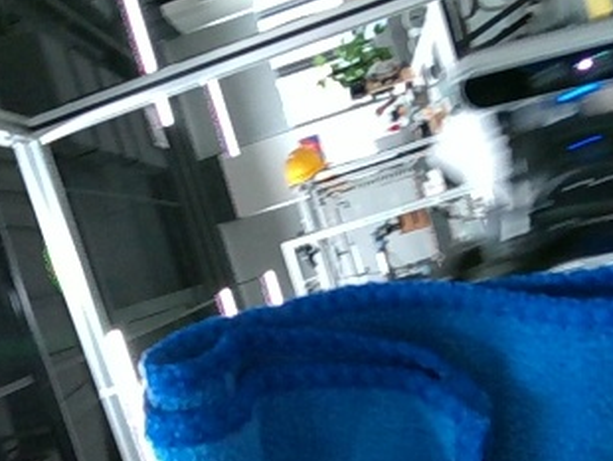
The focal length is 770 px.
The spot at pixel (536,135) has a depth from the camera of 33.6 cm.
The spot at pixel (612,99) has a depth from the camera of 33.8 cm.
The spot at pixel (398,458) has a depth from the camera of 14.7 cm.
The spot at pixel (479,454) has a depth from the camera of 14.4 cm.
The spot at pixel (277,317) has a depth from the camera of 14.8 cm.
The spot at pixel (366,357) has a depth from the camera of 14.6 cm.
